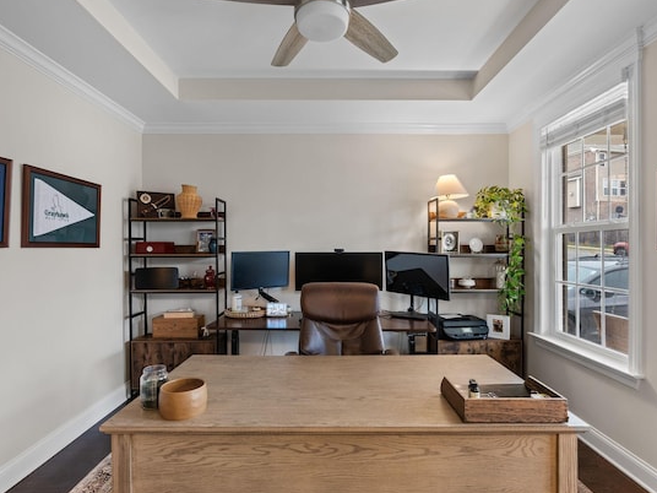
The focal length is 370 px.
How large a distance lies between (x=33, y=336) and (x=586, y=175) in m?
3.94

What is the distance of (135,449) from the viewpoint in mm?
1255

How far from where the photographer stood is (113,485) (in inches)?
48.8

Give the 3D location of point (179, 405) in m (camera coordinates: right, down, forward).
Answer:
(-0.50, 0.53, 1.28)

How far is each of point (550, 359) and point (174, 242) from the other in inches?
141

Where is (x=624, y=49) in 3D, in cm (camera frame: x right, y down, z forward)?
(175, -116, 210)

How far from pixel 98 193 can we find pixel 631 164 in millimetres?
3748

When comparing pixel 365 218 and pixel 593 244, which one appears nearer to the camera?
pixel 593 244

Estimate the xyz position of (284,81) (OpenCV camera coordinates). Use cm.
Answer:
(-36, -140, 320)

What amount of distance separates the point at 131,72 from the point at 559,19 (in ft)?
8.97

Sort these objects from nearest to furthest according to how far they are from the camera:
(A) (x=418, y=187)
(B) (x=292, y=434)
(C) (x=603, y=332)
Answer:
(B) (x=292, y=434)
(C) (x=603, y=332)
(A) (x=418, y=187)

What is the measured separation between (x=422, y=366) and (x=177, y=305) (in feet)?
9.06

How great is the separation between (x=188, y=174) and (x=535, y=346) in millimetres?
3635

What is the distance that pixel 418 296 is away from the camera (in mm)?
3333

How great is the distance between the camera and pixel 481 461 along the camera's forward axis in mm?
1197

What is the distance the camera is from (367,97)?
3.16 metres

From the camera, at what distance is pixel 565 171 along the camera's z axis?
293 centimetres

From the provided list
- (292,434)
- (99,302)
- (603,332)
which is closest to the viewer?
(292,434)

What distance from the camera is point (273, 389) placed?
154cm

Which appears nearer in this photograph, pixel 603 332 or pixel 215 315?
pixel 603 332

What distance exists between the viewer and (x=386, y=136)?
3722mm

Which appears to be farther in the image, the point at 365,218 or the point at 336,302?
the point at 365,218

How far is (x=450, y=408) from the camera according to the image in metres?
1.33
